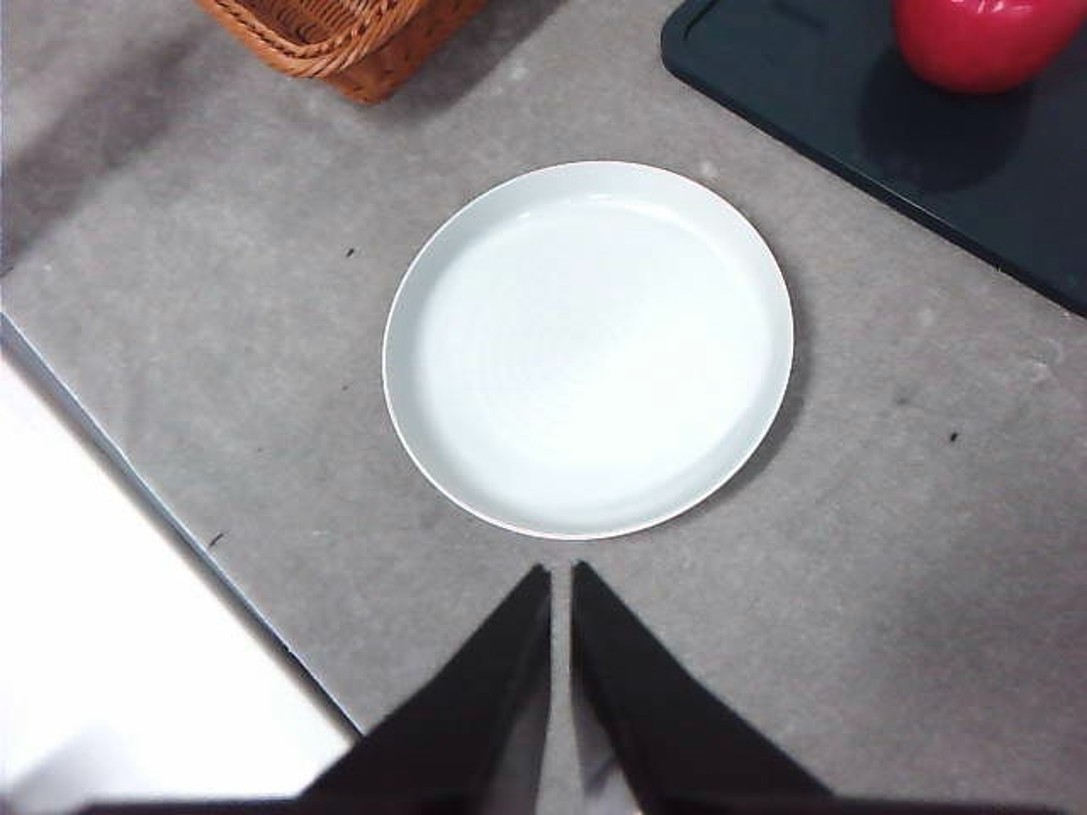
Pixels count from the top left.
Is the tomato @ (972, 46) neither left of the centre nor in the exact middle of the photo?
Yes
Where would you grab the basket @ (364, 46), its left or right side, to pull it in toward the middle of the image?
Right
